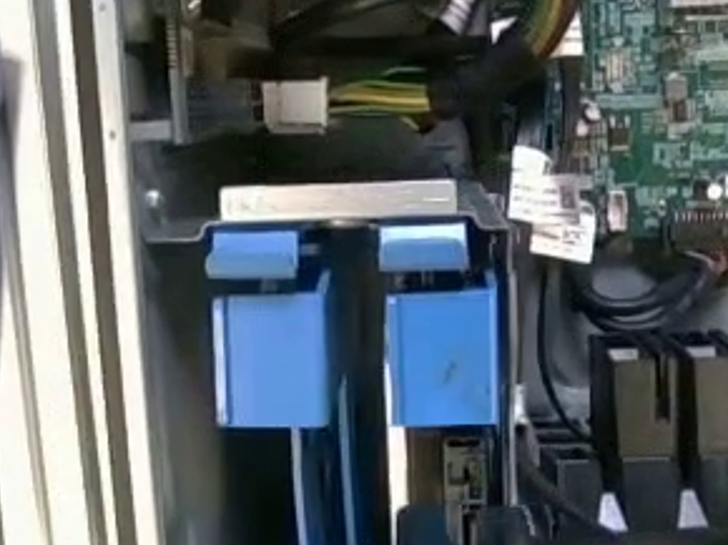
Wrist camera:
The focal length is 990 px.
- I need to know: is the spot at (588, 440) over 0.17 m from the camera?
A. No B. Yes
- B.
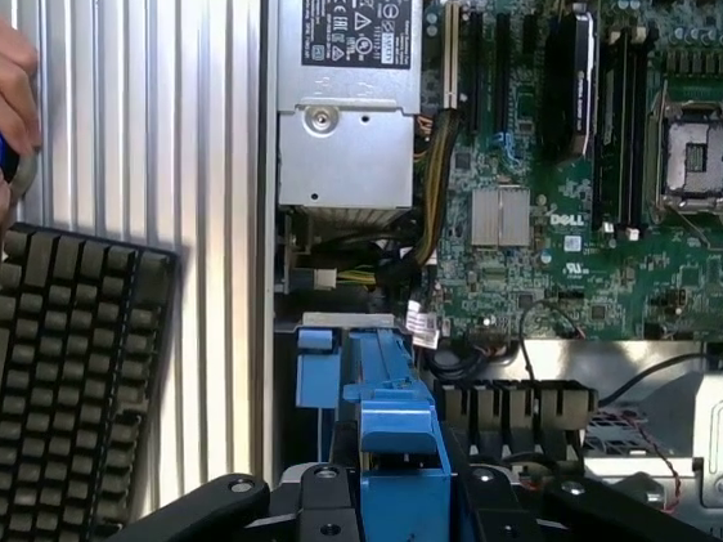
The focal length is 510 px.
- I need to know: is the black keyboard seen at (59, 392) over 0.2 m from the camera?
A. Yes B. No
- A.
